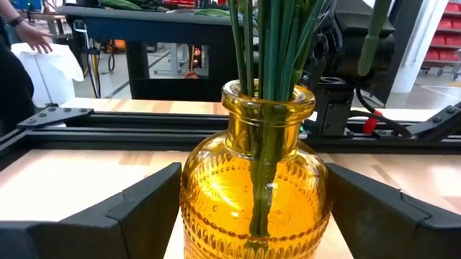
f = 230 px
how far is the amber vase at 253,188 away from the gripper tips
(Unit: centimetres) Tell me briefly.
Answer: The gap between the jaw tips and the amber vase at 253,188 is about 3.0 centimeters.
